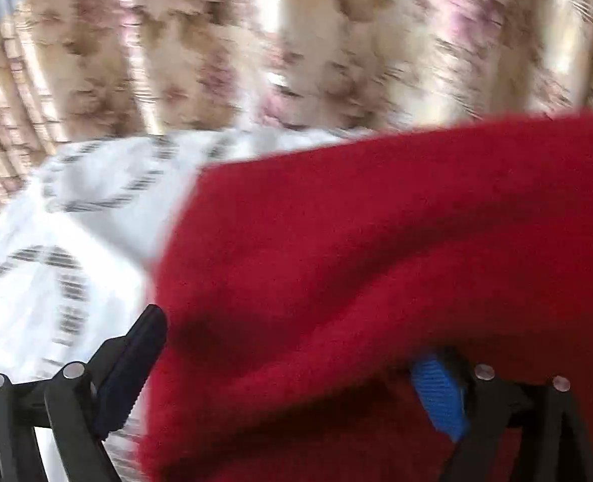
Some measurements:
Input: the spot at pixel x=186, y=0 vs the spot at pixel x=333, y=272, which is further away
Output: The spot at pixel x=186, y=0.
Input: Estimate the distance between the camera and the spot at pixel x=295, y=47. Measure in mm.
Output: 320mm.
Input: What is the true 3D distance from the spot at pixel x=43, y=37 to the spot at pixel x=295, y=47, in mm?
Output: 424mm.
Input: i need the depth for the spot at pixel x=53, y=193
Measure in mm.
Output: 252mm.
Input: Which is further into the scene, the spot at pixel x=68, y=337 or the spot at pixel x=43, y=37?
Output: The spot at pixel x=43, y=37.
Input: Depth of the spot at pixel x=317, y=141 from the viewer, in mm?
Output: 290mm.
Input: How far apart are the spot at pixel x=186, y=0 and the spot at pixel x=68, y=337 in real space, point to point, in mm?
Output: 469mm.
